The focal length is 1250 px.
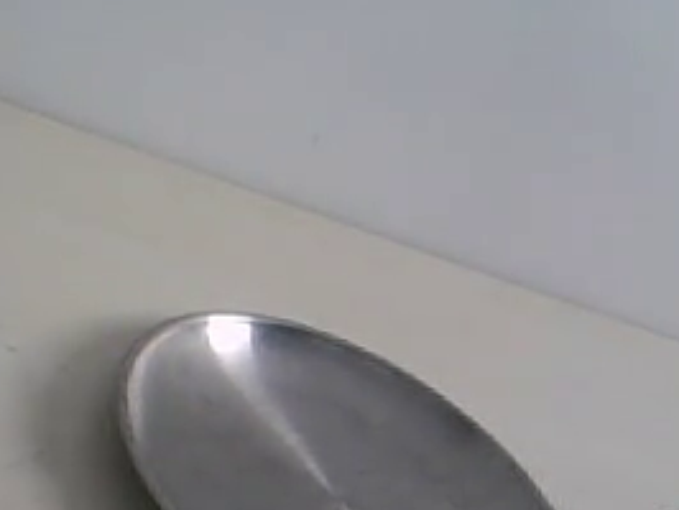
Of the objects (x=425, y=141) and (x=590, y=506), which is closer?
(x=590, y=506)

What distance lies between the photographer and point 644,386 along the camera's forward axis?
750 mm

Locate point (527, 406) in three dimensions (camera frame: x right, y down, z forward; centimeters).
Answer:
(9.5, 7.8, 65.4)

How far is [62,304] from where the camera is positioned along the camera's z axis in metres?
0.52

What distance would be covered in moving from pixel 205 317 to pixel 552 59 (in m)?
0.29

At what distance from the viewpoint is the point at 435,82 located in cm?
71.0

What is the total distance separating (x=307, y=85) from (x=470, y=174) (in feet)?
0.38

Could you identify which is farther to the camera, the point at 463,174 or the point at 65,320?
the point at 463,174

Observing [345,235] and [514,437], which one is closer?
[514,437]

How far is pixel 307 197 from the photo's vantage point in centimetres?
73.6

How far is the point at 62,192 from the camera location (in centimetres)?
60.9

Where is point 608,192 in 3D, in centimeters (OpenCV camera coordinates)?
(15.9, -3.7, 77.1)

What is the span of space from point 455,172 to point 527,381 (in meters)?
0.14

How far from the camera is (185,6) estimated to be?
65.8cm

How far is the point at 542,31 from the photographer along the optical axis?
2.311ft

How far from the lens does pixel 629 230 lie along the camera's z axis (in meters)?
0.79

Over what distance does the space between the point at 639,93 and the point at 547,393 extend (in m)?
0.18

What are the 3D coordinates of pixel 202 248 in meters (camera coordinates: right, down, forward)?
(-0.069, -0.003, 0.628)

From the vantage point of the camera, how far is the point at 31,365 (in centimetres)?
47.4

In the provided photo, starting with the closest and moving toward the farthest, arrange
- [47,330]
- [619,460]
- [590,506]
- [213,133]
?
[47,330] → [590,506] → [619,460] → [213,133]

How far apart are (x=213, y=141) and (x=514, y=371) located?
0.21 m

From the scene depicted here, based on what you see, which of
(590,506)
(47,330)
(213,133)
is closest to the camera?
(47,330)

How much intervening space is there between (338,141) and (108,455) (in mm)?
314
